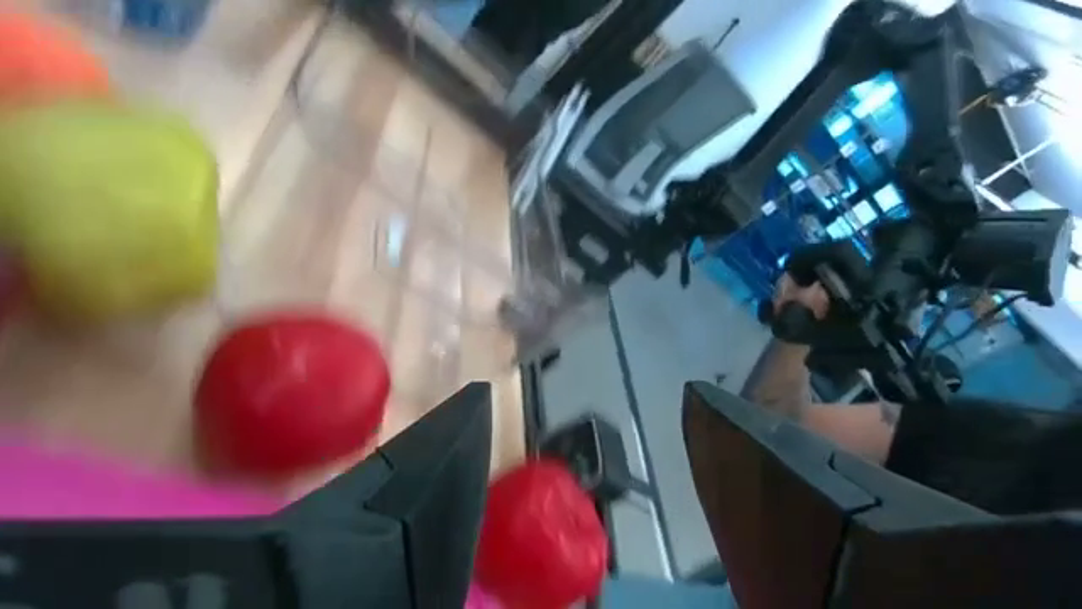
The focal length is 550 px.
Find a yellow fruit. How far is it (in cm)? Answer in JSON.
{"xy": [107, 166], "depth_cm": 16.0}
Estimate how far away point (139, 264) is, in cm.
17.0
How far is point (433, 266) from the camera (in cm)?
37.9
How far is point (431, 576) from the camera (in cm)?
6.6
